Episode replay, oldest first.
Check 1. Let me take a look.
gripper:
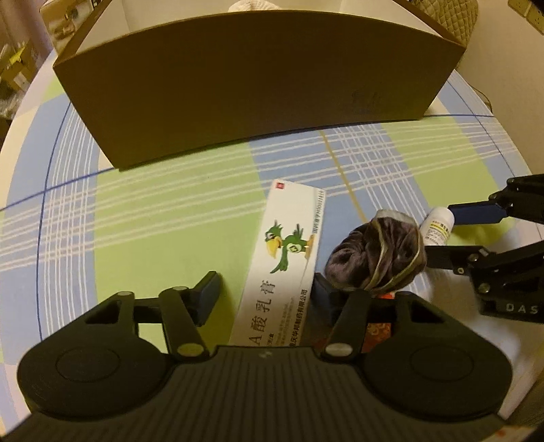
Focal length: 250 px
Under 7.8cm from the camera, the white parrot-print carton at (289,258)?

nope

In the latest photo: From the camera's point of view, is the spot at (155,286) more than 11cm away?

yep

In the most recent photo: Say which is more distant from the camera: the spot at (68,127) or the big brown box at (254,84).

the spot at (68,127)

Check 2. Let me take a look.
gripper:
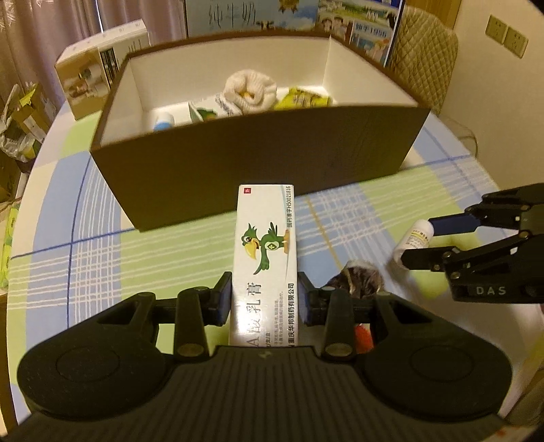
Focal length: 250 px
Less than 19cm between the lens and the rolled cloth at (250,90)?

nope

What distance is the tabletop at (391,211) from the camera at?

28.9cm

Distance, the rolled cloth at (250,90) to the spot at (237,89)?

2.0cm

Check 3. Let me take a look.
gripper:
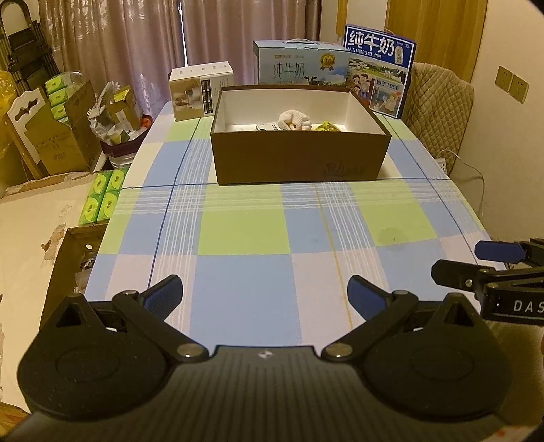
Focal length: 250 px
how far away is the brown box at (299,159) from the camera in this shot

46.8cm

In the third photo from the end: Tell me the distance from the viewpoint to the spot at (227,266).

17.5cm

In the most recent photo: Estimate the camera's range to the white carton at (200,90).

63.2cm

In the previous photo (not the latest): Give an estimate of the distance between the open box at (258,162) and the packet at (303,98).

22.3cm

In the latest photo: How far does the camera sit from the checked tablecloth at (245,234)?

42.4cm

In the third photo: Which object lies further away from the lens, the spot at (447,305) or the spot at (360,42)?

the spot at (360,42)

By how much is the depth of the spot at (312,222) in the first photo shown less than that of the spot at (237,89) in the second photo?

17.2cm

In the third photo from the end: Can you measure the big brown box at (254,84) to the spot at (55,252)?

21.8cm

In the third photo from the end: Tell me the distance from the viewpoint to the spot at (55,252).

16.5cm

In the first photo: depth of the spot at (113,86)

12.4cm

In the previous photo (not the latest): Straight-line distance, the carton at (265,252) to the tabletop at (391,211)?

20.9cm

